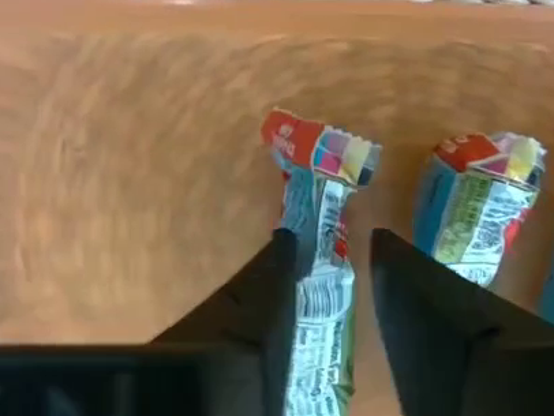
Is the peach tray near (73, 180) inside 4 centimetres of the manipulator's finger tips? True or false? False.
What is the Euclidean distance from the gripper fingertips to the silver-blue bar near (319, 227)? 0.9 centimetres.
